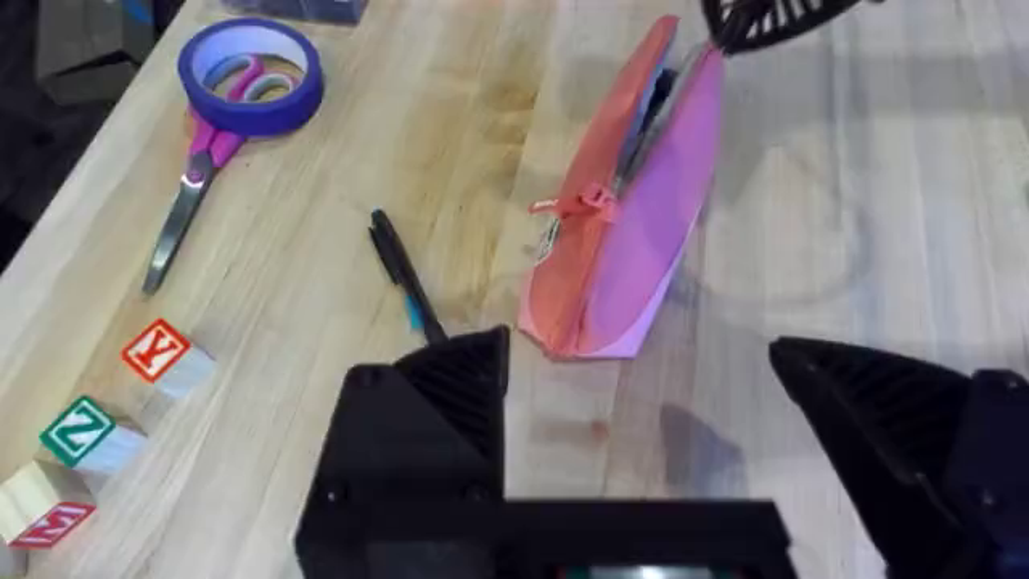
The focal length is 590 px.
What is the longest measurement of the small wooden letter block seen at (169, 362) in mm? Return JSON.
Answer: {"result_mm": 41}
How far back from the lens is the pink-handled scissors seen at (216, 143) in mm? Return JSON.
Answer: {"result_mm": 420}
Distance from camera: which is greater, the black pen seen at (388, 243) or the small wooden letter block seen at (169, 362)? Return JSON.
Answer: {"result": "black pen"}
